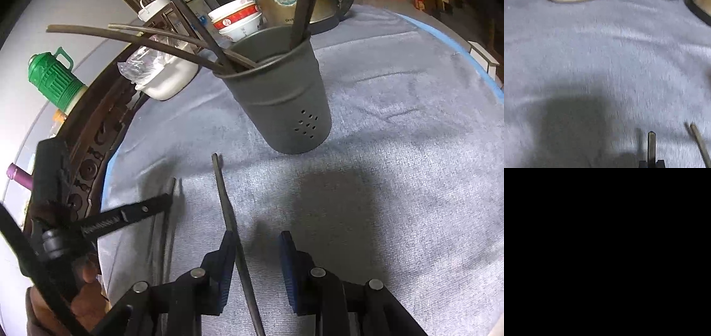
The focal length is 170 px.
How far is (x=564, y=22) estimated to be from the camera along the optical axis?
10.10 inches

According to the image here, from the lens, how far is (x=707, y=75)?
0.22 metres

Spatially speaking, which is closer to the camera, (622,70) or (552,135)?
(552,135)

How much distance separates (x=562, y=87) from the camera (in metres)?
0.18

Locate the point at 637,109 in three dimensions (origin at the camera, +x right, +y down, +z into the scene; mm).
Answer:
(32, 27, 174)

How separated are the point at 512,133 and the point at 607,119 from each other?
0.339 feet

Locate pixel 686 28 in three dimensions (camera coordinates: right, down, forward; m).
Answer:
(0.150, -0.121, 0.295)

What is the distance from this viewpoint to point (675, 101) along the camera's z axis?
0.18 meters

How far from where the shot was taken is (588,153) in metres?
0.14

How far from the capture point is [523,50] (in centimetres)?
21.4

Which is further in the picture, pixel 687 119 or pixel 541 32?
pixel 541 32

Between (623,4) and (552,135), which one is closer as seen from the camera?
(552,135)

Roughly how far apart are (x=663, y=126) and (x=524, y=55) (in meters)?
0.20

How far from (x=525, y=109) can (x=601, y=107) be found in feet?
0.28

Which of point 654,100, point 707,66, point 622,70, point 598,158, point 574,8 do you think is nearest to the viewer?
point 598,158

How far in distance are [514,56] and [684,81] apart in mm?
241

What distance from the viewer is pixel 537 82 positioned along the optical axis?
183 millimetres

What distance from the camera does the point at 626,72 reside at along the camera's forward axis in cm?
20.3

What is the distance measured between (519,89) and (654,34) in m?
0.22

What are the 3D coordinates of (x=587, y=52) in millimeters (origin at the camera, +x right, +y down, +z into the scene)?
(-28, -43, 218)

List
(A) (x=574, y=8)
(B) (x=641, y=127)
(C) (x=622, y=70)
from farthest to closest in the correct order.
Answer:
(A) (x=574, y=8) → (C) (x=622, y=70) → (B) (x=641, y=127)

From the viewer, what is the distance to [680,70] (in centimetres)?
21.7

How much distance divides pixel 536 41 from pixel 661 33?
20.0cm
